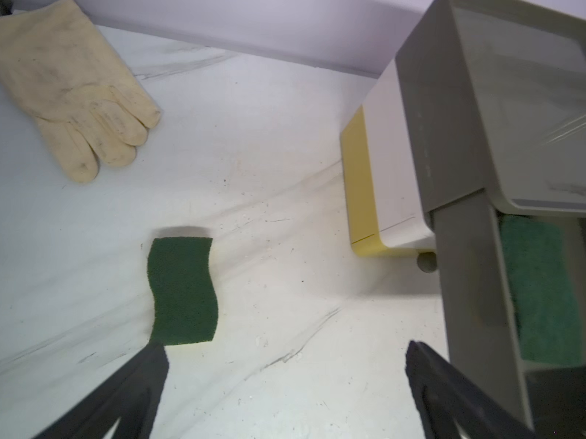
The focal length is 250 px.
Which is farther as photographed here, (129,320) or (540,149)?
(129,320)

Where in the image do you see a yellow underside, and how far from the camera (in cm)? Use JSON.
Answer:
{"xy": [182, 289], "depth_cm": 27.8}

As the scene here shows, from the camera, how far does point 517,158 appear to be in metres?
0.189

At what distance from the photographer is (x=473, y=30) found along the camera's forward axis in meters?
0.218

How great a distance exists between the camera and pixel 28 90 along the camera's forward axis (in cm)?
30.2

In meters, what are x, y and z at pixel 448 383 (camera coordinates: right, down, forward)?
(0.046, 0.045, 0.074)

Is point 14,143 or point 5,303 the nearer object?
point 5,303

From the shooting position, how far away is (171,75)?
0.368 m

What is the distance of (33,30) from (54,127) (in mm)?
147

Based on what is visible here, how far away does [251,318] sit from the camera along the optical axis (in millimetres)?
310

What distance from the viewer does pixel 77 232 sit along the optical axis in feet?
0.937

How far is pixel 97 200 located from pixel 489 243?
1.315ft

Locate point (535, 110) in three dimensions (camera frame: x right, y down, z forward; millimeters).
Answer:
(205, -86, 210)

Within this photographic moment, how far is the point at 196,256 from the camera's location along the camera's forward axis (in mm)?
292

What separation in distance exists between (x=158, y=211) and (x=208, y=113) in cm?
15.6

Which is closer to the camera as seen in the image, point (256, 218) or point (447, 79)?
point (447, 79)

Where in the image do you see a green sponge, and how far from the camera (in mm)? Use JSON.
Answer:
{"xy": [540, 289], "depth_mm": 211}

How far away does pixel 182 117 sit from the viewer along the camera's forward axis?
1.164 ft

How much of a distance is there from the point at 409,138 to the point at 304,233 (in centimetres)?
17.5
